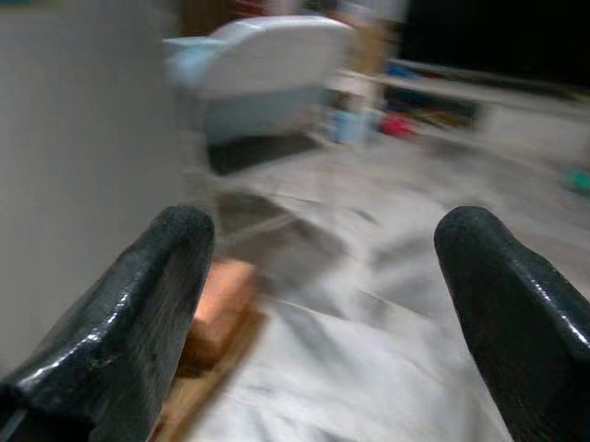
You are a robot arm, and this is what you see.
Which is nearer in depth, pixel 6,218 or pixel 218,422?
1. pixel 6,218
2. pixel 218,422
1. pixel 6,218
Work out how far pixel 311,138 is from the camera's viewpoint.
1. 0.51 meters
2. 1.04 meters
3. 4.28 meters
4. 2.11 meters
2. 1.04 meters
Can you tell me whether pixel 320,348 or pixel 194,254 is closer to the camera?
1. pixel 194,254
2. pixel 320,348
1. pixel 194,254
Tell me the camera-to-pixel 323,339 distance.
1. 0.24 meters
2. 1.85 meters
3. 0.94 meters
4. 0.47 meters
3. 0.94 meters
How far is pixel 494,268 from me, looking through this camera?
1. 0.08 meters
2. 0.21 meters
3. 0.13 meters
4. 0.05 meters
1. 0.08 meters
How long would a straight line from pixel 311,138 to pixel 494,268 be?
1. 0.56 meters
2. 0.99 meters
2. 0.99 meters
